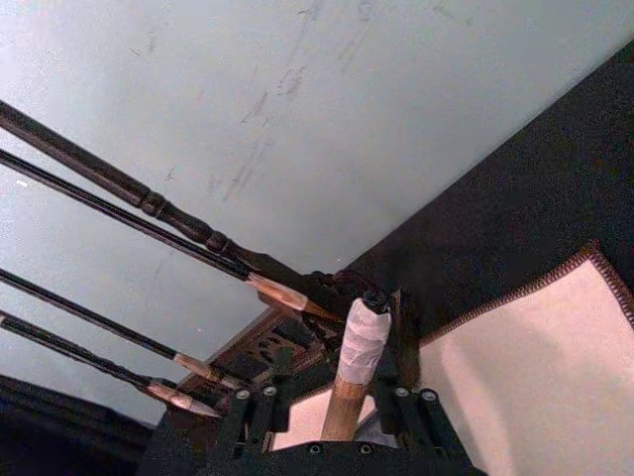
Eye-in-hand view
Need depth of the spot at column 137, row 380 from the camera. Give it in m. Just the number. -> 0.366
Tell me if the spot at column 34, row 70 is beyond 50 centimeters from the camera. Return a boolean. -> false
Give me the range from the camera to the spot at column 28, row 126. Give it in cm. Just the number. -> 19.2
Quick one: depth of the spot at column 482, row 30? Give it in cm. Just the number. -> 27.5
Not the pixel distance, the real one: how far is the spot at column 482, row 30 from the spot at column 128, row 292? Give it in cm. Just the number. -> 55.0
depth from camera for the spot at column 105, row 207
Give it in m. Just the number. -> 0.205
